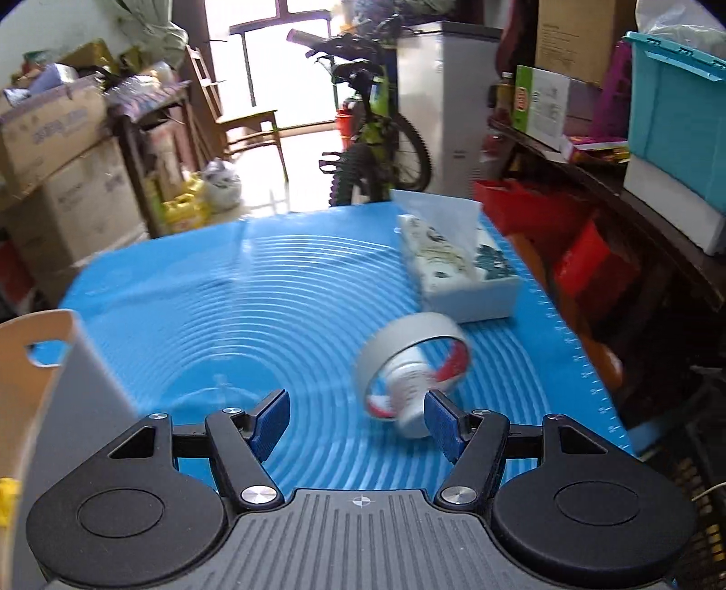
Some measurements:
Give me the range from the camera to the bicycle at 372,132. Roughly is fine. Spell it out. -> Eighty-one centimetres
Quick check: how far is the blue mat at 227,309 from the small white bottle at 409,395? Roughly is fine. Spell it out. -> Twenty-three centimetres
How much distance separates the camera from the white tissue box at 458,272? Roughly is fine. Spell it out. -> Twenty-eight centimetres
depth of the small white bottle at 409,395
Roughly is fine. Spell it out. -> Twenty-one centimetres
